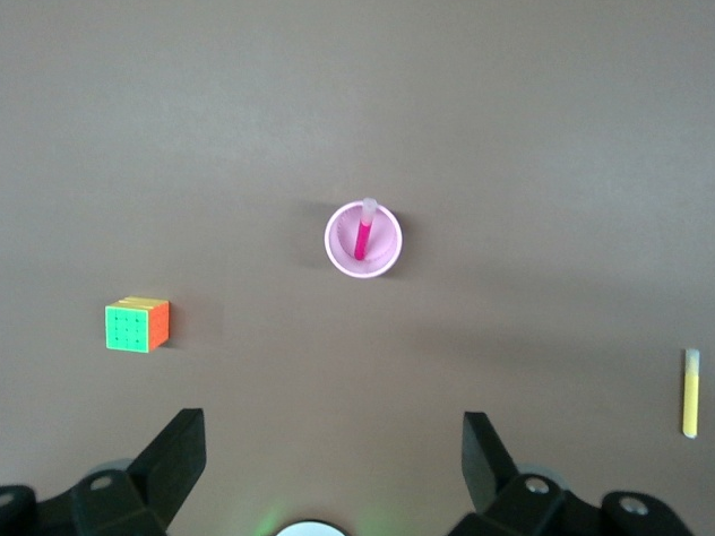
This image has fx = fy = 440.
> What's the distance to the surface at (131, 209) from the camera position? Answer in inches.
24.4 inches
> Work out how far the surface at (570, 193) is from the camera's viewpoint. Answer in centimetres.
58.4 centimetres
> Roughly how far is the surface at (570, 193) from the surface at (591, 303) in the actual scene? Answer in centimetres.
15.6 centimetres
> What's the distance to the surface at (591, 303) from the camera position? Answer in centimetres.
60.6 centimetres
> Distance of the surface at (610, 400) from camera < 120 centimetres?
yep
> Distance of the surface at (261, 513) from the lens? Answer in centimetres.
68.7 centimetres
